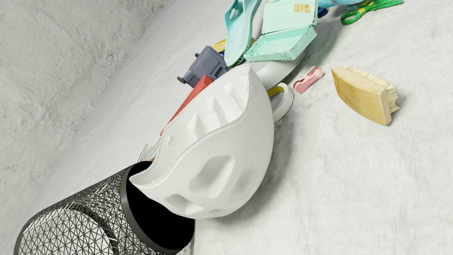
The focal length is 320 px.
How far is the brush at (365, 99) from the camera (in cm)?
44.2
